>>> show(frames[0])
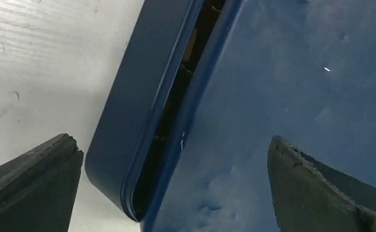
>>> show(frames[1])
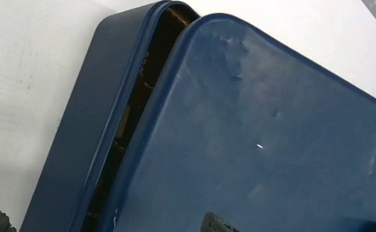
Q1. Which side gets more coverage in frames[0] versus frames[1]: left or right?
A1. left

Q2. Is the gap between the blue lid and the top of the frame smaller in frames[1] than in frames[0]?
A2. no

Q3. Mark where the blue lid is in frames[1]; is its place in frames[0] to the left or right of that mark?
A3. right

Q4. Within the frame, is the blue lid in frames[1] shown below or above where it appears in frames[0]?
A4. below

